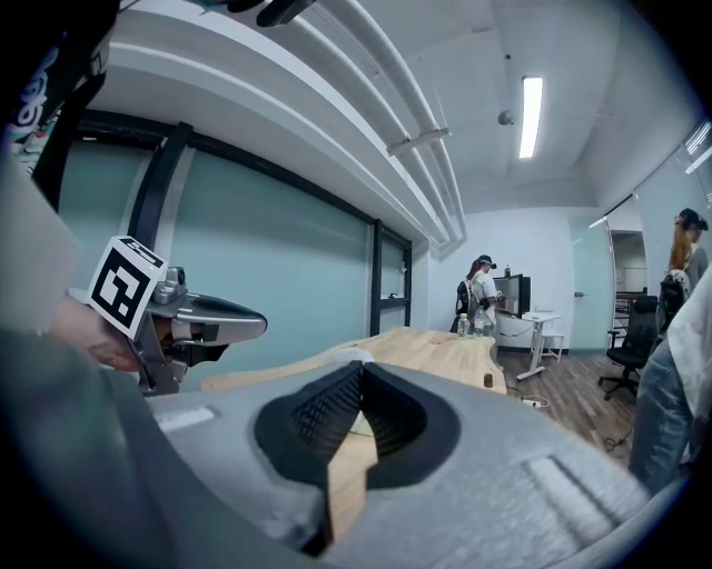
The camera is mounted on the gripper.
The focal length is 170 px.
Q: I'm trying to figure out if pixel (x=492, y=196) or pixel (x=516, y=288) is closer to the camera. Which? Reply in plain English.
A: Pixel (x=516, y=288) is nearer the lens.
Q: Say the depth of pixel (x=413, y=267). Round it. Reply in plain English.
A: Around 235 cm.
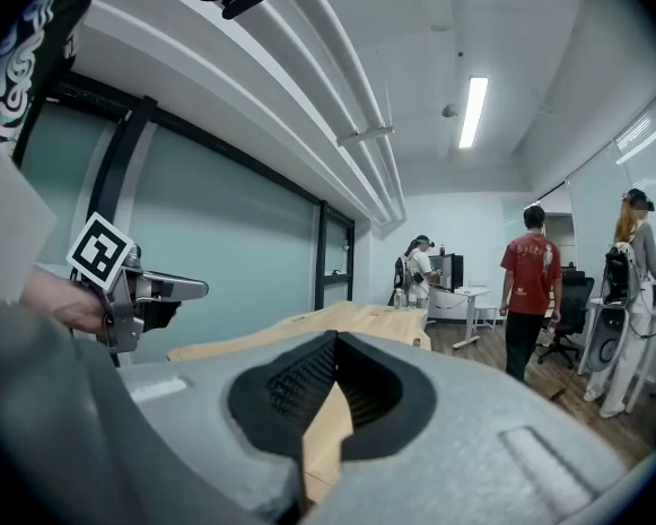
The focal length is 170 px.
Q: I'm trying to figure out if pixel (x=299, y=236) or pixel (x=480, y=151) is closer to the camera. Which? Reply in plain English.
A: Pixel (x=299, y=236) is nearer the lens.
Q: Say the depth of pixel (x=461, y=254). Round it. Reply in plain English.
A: Around 262 cm.
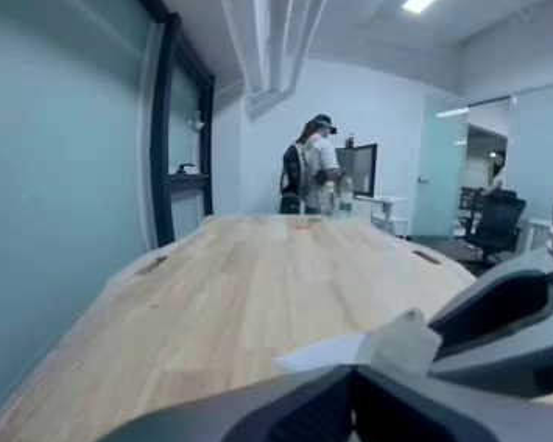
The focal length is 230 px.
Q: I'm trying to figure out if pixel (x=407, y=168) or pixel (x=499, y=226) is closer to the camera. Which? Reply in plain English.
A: Pixel (x=499, y=226) is nearer the lens.
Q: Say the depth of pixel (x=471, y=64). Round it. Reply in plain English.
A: Around 261 cm.
